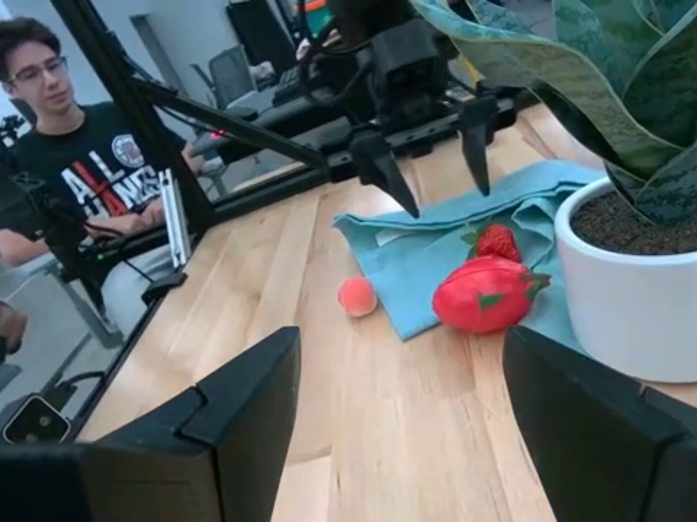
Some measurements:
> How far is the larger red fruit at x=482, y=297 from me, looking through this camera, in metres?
0.293 meters
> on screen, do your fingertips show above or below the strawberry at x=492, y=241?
Below
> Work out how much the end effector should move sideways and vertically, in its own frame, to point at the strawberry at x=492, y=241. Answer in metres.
Right: 0.090 meters, down: 0.057 meters
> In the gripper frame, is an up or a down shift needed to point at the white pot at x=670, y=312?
Down
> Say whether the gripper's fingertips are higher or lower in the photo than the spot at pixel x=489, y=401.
Higher
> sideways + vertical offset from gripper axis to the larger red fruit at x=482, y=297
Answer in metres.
Right: 0.064 meters, down: 0.068 meters
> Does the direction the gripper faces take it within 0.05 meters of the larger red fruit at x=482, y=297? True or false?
False
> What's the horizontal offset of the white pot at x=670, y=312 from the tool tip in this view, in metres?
Right: 0.128 meters
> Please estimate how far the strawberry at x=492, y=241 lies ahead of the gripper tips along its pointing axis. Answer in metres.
0.251 meters
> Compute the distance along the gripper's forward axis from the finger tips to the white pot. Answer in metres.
0.094 meters
